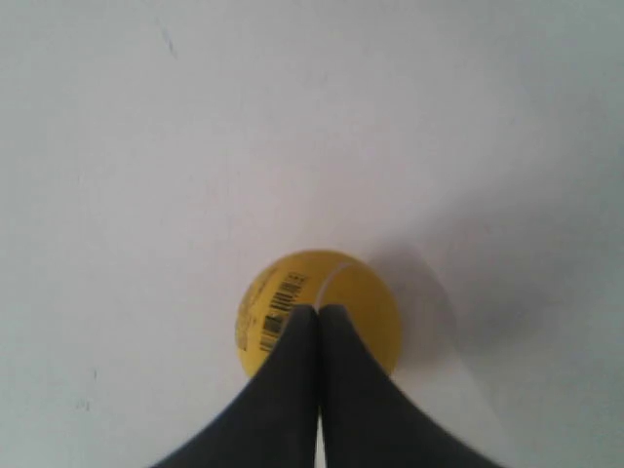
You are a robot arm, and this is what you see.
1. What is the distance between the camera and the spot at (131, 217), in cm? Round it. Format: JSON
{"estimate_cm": 27}
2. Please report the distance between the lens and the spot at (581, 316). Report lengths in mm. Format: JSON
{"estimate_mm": 171}
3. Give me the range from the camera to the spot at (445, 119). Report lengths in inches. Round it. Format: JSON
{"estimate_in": 9}
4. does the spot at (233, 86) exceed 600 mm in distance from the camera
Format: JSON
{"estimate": false}
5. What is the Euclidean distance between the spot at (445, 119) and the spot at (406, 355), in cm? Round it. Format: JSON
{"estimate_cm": 11}
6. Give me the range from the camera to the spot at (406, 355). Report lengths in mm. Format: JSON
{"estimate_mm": 187}
